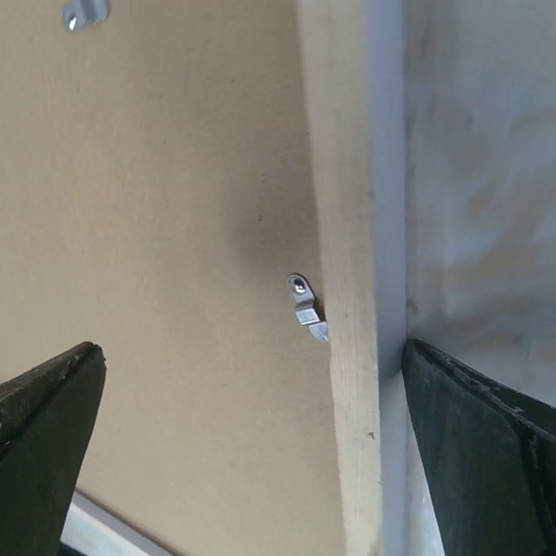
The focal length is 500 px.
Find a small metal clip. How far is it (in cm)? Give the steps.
Position in the image: (307, 309)
Edge pixels: (292, 274), (321, 341)
Size in the image = √((321 − 292)² + (341 − 274)²) = 73 px
Real size ≈ 2.4 cm
Distance from the camera = focal length × real size / size in the image = 500 × 2.4 / 73 = 16.4 cm
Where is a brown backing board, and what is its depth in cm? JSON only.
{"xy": [72, 168], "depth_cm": 20.8}
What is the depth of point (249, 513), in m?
0.249
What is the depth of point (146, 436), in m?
0.277
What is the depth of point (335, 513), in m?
0.204
